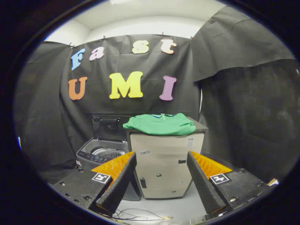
> Which one is more in the foreground, pixel (x=167, y=147) or pixel (x=133, y=91)?
Pixel (x=167, y=147).
> What distance separates pixel (x=235, y=106) from the camera?
Approx. 0.499m.
> How far apart, point to point, are the beige cabinet at (x=166, y=165) and pixel (x=235, y=106)?
Approx. 0.625m.
